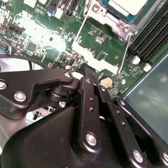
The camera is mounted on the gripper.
What depth would a depth sensor at the camera report for point (8, 22)?
A: 24.1 inches
B: 6.9 inches
C: 12.9 inches
Answer:
B: 6.9 inches
Work out how far point (75, 58) is from the camera's viewpoint.
A: 8.0 inches
B: 3.7 inches
C: 17.1 inches
Answer:
A: 8.0 inches
Need depth of the metal retaining bracket seen at (104, 18) from the camera.
A: 27.8 inches
B: 13.6 inches
C: 6.7 inches
D: 56.6 inches
Answer:
C: 6.7 inches
In this picture, how far from the camera is point (135, 95)?
A: 2.8 inches
B: 4.9 inches
C: 15.1 inches
D: 8.6 inches
Answer:
D: 8.6 inches
Quick check: how far is the metal retaining bracket seen at (104, 18) from point (38, 70)?
A: 2.3 inches
B: 4.5 inches
Answer:
B: 4.5 inches
From where this photo was taken, how far away is point (38, 70)?
A: 6.0 inches
B: 4.0 inches
Answer:
B: 4.0 inches
What is the true 3D distance from point (67, 108) to point (75, 58)?
A: 4.9 inches
B: 7.9 inches
Answer:
A: 4.9 inches
Who is nearer to the camera, point (78, 8) or point (67, 108)?
A: point (67, 108)
B: point (78, 8)
Answer:
A: point (67, 108)
